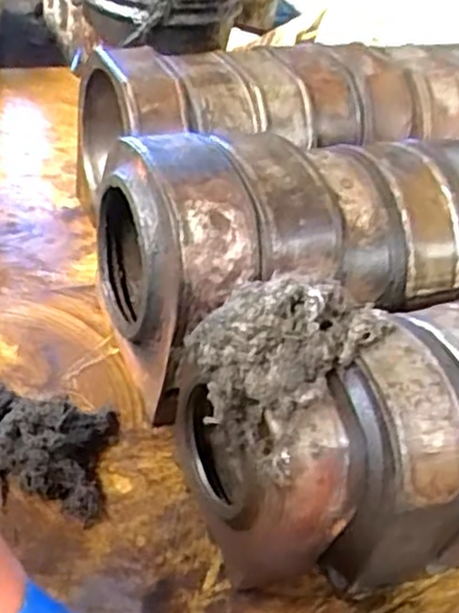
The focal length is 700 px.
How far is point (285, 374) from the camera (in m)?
0.61
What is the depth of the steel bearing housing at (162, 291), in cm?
89.7
